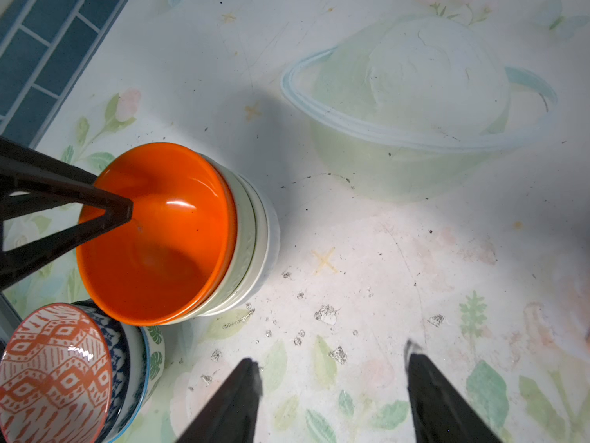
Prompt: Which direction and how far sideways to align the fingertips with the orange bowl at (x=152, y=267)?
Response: From here, 13.5 cm to the left.

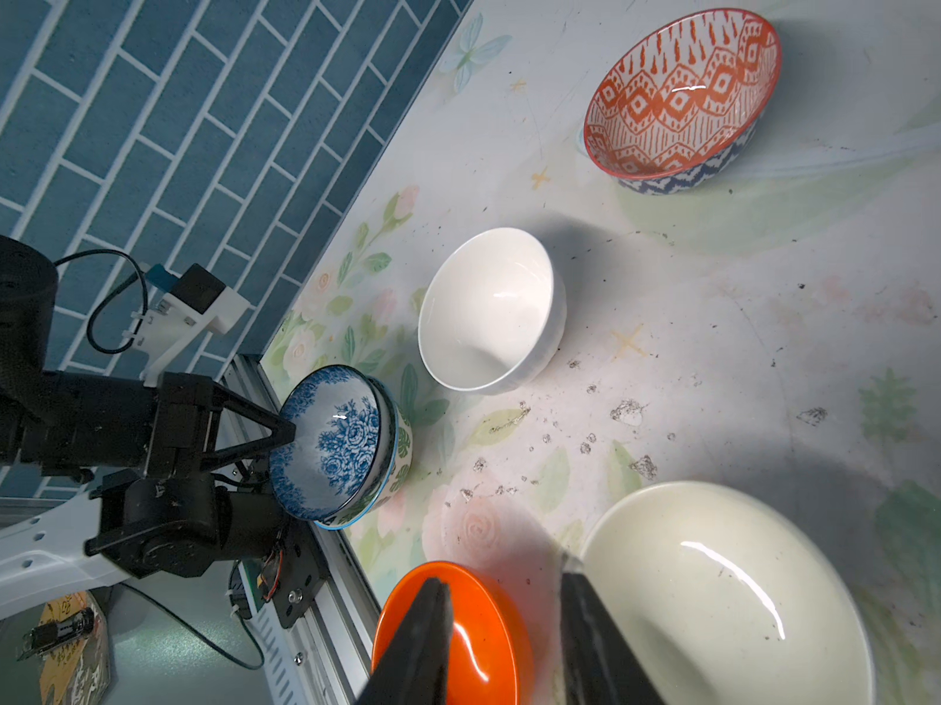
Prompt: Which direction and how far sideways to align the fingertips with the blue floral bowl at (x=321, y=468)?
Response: From here, 15.1 cm to the left.

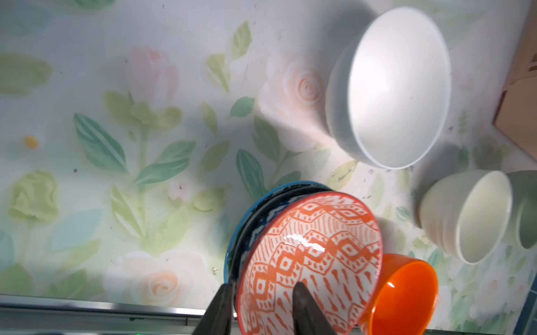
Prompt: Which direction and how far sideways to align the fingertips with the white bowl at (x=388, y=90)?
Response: From here, 13.7 cm to the right.

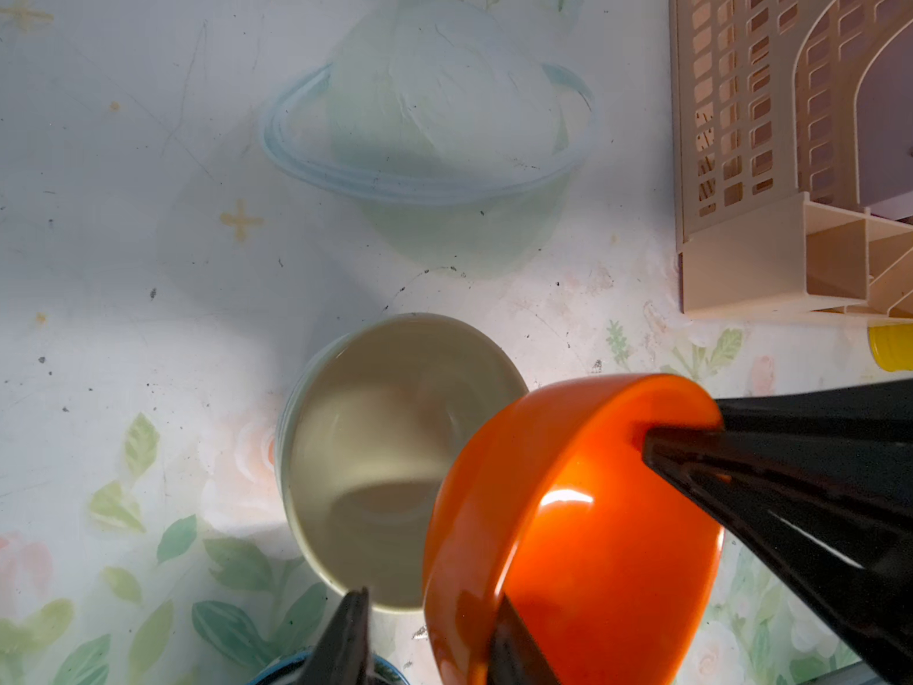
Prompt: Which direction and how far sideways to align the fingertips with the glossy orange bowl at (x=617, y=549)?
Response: From here, 6.9 cm to the right.

